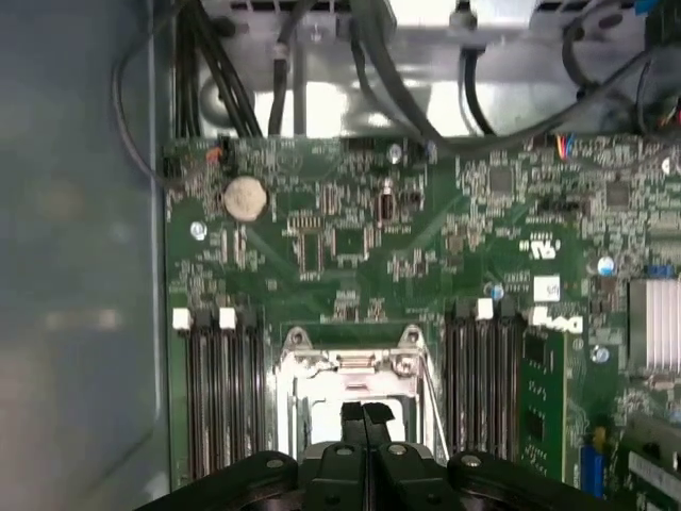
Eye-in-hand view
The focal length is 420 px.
Estimate the true distance between pixel (479, 474) and pixel (329, 138).
Answer:
0.154 m
From the camera, how far is pixel (102, 191)?
Answer:
0.152 m
Please tell me the depth of pixel (479, 474) as seen from the camera.
Answer:
0.103 m
What distance is pixel (599, 137) from the camera at?
Answer:
0.205 m
From the viewpoint of this shot, is pixel (329, 138) under 0.1 m away?
Answer:
No
Is pixel (534, 289) nearer the camera than pixel (677, 427) is?
Answer:
No
Depth reading at pixel (591, 261)?
Answer:
0.205 m
Estimate how far pixel (591, 261) lies from pixel (677, 427) in the physical scene.
Answer:
0.077 m
